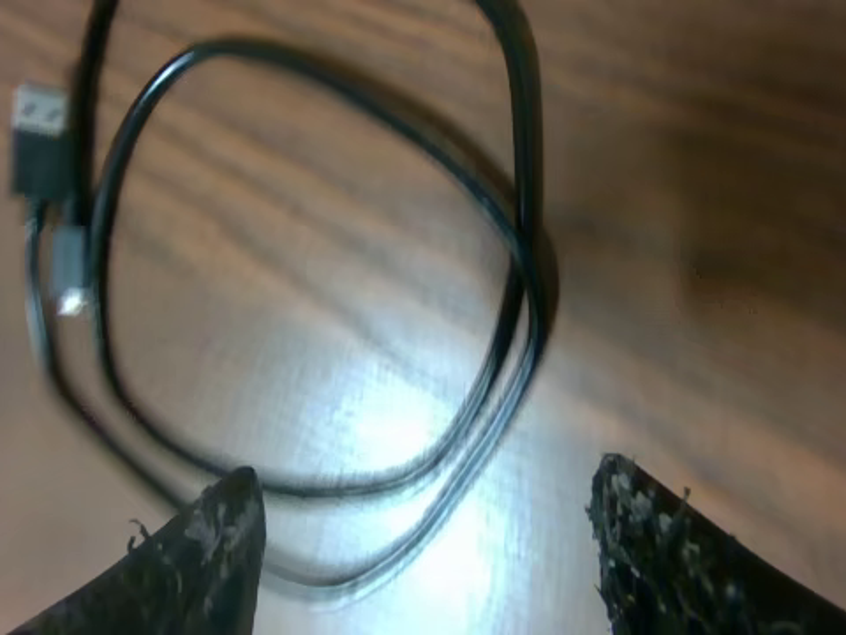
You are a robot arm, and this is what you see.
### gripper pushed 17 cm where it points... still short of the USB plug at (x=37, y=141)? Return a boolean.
false

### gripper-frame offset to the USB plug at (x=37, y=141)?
left by 11.8 cm; up by 4.7 cm; forward by 11.1 cm

